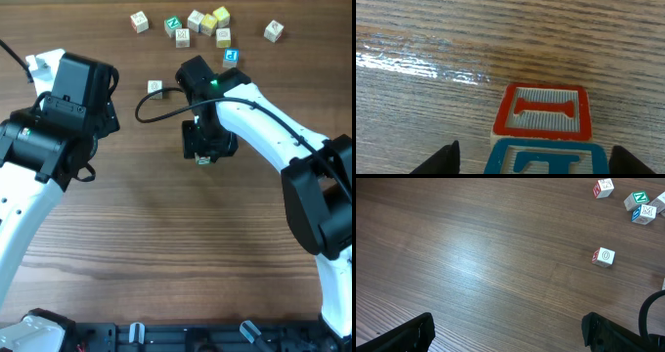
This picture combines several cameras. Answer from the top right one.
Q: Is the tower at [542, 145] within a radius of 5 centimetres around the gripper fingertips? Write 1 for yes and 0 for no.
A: 1
